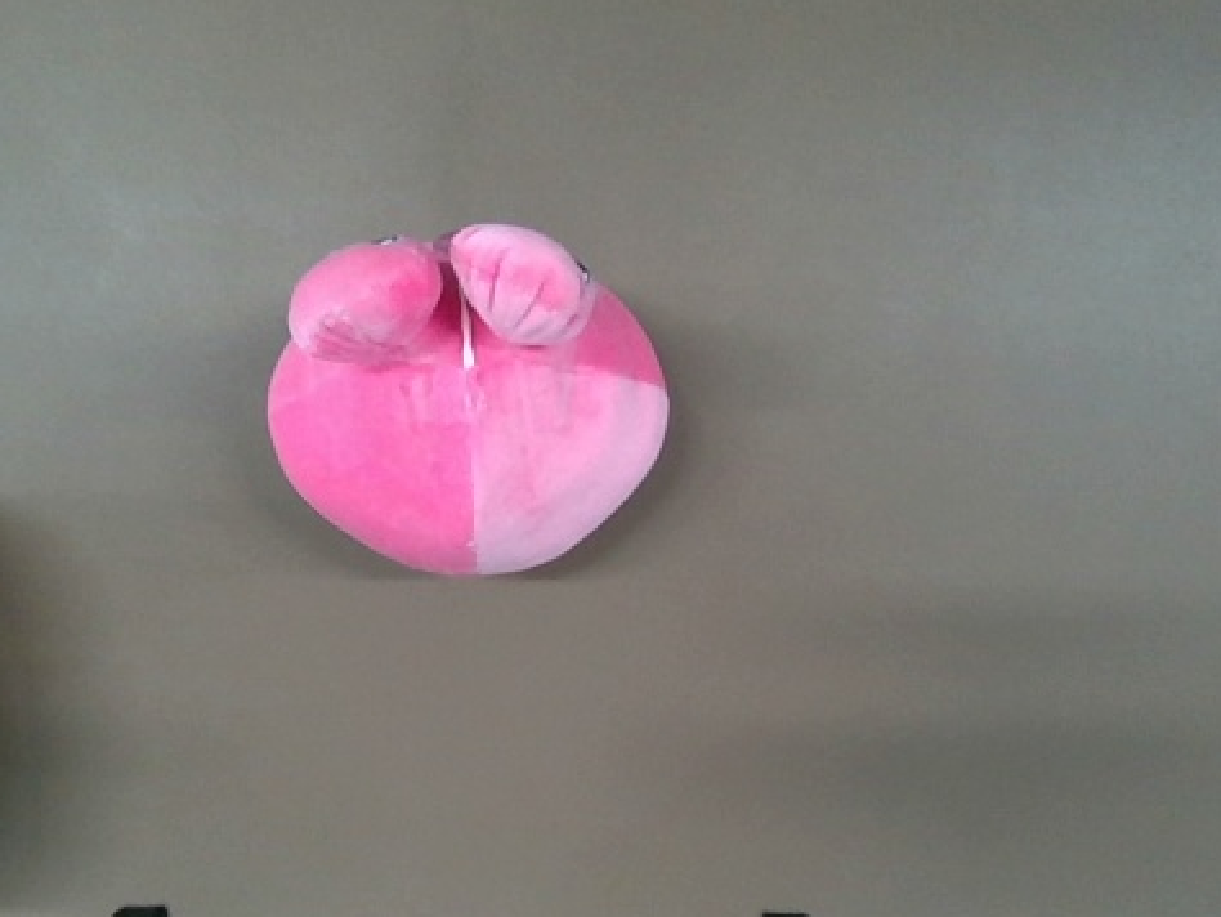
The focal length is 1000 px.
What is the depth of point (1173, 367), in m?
0.529
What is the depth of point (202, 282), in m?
0.532
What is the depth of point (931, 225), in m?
0.518
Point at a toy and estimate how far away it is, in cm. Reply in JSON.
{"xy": [470, 392], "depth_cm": 39.8}
